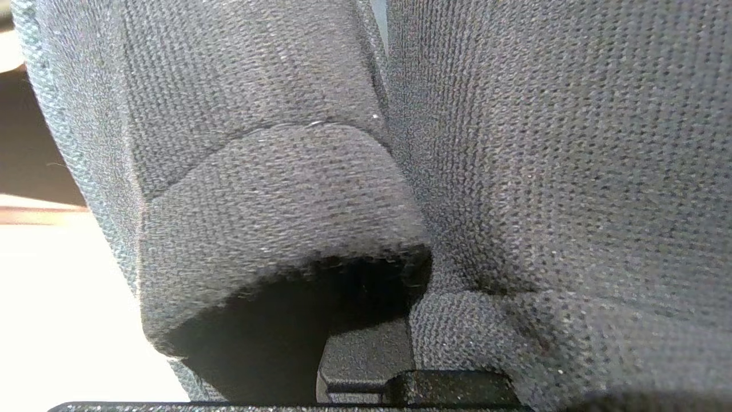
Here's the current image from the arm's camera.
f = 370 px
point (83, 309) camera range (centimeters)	71.9
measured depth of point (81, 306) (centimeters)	72.3
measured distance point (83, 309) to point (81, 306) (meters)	0.009
